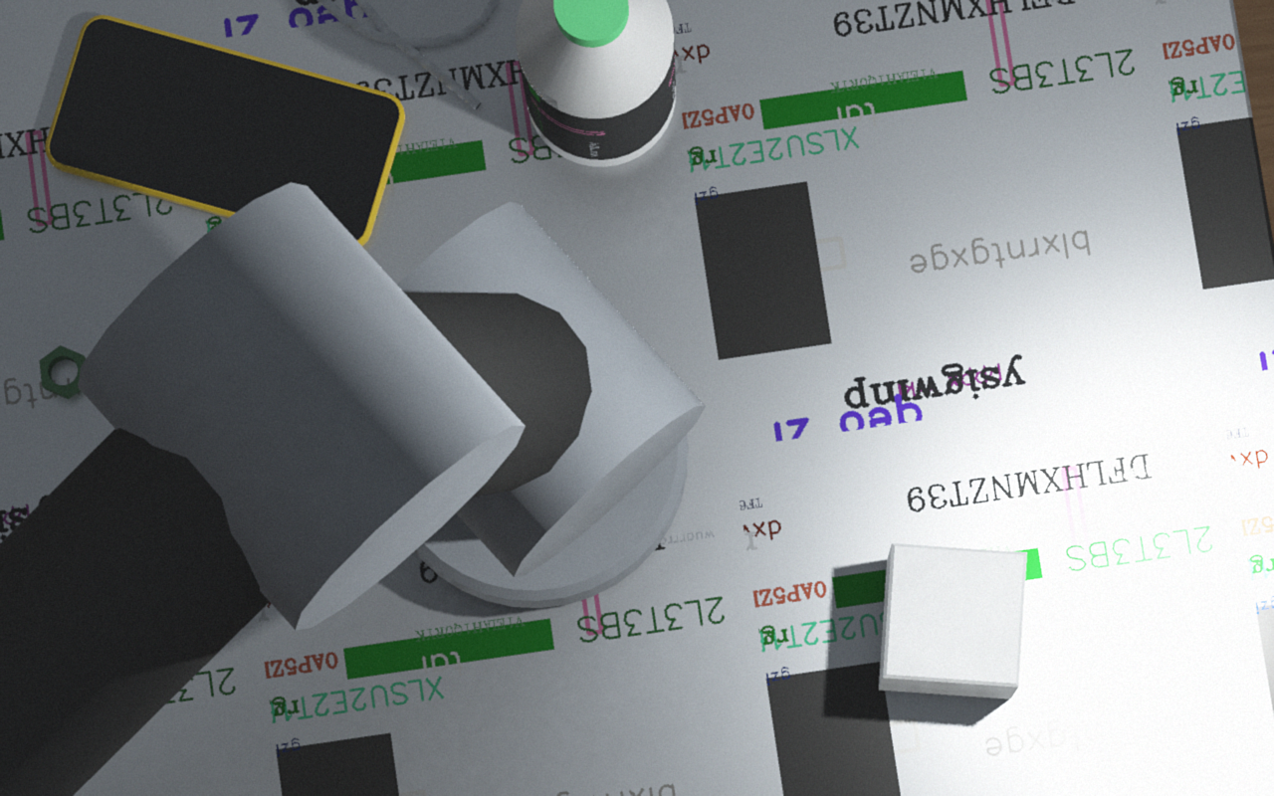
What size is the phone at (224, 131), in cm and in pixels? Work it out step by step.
Real size ≈ 14.7 cm
Edge pixels: (63, 87), (387, 177)
Size in the image = √((387 - 63)² + (177 - 87)²) = 336 px
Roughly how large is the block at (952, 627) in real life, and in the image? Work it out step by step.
Real size ≈ 6.2 cm
Edge pixels: (948, 693), (958, 547)
Size in the image = √((958 - 948)² + (693 - 547)²) = 146 px
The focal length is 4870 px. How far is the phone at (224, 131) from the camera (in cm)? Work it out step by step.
Depth = focal length × real size / size in the image = 4870 × 14.7 / 336 = 213.1 cm
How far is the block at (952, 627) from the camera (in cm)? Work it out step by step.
Depth = focal length × real size / size in the image = 4870 × 6.2 / 146 = 206.8 cm
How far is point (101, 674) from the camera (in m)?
1.584
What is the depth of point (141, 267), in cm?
210.6
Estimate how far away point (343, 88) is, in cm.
210.8
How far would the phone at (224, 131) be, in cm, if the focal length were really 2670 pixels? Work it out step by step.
Depth = focal length × real size / size in the image = 2670 × 14.7 / 336 = 116.8 cm
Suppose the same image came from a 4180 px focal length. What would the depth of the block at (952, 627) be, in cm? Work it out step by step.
Depth = focal length × real size / size in the image = 4180 × 6.2 / 146 = 177.5 cm
